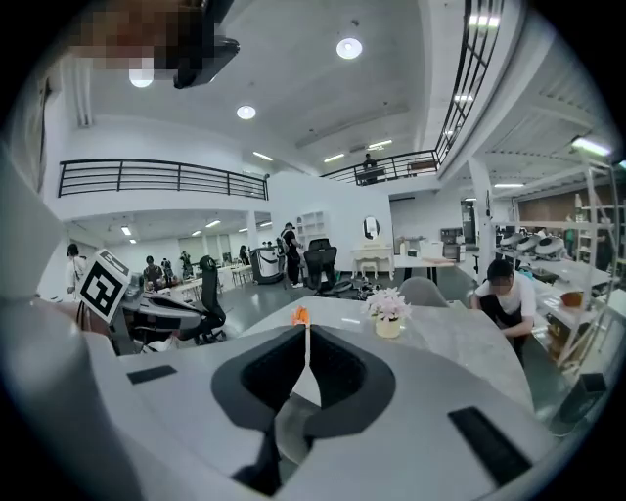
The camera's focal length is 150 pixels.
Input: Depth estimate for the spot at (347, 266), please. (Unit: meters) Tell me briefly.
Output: Around 4.08m.
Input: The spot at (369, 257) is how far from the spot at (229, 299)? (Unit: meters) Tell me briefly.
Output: 3.53m
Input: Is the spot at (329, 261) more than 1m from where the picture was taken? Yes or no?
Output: yes
